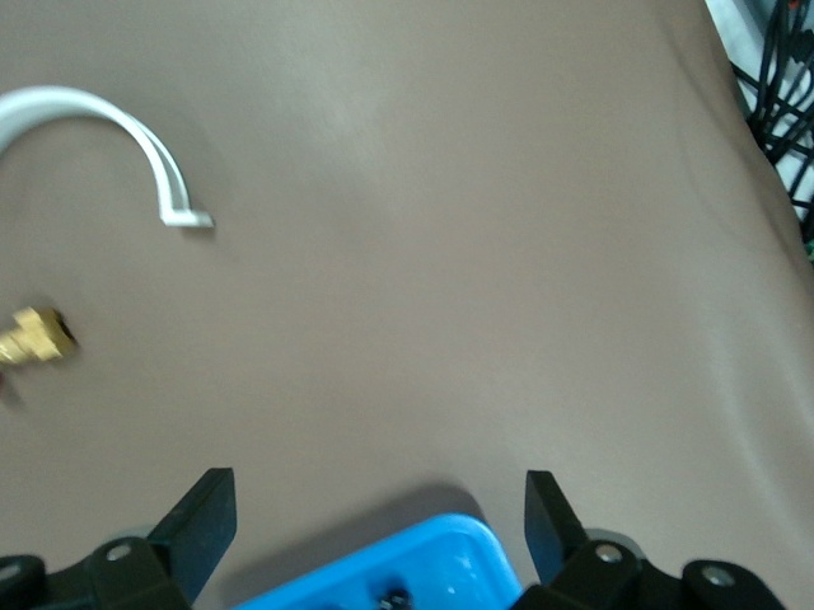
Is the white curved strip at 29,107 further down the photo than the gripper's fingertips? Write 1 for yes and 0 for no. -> 0
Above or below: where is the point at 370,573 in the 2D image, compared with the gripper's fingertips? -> below
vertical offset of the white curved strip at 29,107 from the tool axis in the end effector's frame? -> 18.9 cm up
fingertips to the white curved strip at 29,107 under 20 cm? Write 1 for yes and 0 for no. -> 0
